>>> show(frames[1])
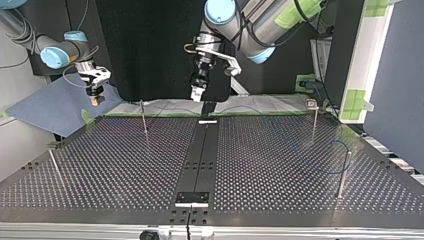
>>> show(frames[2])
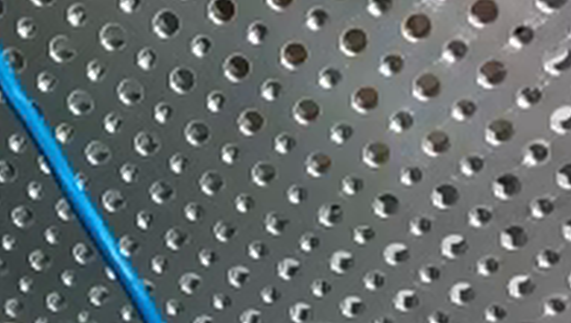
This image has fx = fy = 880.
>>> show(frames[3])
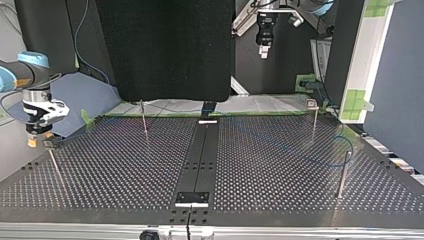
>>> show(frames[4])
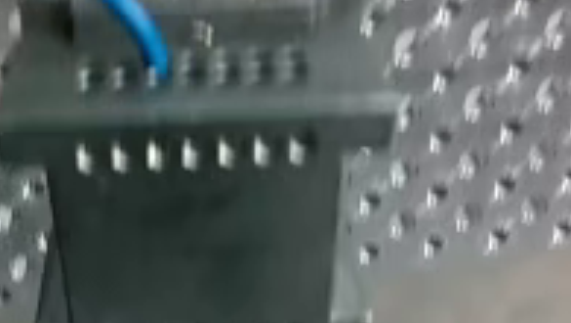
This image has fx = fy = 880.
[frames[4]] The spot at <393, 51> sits 24.8 cm from the camera.
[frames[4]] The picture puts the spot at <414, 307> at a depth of 30.0 cm.
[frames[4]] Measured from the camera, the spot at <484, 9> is 24.5 cm away.
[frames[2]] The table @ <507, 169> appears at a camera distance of 31.2 cm.
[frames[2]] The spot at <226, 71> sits 31.0 cm from the camera.
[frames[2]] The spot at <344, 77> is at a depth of 30.6 cm.
